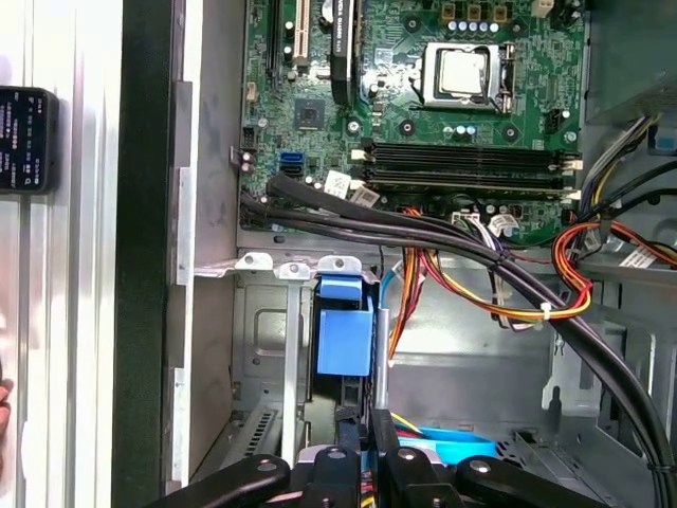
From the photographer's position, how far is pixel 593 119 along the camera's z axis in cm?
30.2

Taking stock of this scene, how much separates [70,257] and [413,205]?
0.269 m

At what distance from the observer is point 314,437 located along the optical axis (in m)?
0.173

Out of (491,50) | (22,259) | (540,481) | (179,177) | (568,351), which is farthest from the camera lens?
(22,259)

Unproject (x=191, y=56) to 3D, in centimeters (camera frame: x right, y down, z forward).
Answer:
(-5.5, -7.6, 15.5)

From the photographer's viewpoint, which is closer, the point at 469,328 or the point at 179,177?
the point at 179,177

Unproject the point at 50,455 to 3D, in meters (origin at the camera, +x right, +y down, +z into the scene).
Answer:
(-0.233, 0.158, 0.334)

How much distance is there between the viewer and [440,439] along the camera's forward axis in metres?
0.215

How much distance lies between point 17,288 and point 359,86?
0.308 meters

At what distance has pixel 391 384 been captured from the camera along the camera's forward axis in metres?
0.324

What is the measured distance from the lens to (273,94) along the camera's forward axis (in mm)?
301

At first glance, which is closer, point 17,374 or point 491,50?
point 491,50

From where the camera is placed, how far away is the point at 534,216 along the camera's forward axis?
0.304 metres

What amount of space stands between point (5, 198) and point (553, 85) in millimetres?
426

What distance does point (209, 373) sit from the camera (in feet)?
0.850

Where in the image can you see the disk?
(345,339)

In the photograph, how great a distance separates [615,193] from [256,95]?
0.854 ft

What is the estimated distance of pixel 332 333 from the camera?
0.546ft
